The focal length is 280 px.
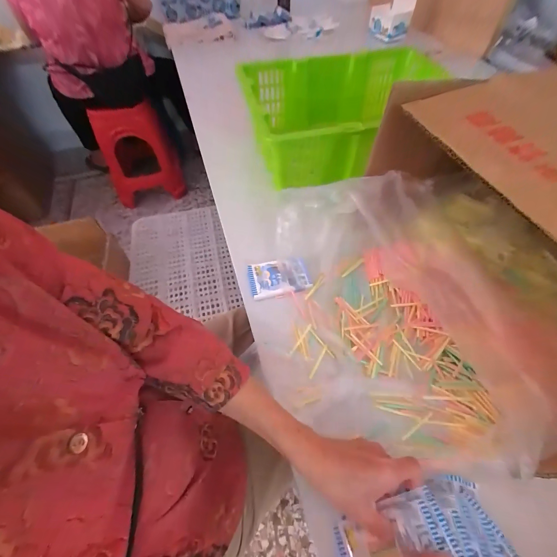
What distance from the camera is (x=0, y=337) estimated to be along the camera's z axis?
18.2 centimetres

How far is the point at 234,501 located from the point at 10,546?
0.962 ft

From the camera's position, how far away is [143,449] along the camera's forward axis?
30.9cm

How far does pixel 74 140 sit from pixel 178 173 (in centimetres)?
60.0

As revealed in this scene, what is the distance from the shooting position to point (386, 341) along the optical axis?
422 mm

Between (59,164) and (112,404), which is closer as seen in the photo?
(112,404)

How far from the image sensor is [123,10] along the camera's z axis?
37.05 inches

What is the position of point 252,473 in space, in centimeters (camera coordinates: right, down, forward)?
(-4.1, 31.3, 44.4)

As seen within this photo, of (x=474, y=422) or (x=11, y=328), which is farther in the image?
(x=474, y=422)

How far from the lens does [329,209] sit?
40.9 cm

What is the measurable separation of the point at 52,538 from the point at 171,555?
168 millimetres

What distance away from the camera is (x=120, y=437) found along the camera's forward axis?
244 mm

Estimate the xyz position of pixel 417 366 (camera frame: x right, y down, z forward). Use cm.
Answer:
(20.2, 12.7, 40.2)

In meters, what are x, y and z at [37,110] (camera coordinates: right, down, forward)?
(-1.300, -0.903, 1.494)

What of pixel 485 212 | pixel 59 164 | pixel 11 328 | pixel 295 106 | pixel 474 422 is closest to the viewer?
pixel 11 328

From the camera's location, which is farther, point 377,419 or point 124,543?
point 377,419

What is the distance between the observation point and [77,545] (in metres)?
0.19

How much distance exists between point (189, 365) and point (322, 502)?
79.9 cm

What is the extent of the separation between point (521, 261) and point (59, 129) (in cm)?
209.2

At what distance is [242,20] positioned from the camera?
3.281ft

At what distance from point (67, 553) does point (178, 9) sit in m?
1.56

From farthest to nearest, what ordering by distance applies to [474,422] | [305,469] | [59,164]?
[59,164] > [474,422] > [305,469]

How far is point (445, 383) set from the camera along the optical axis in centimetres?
38.2
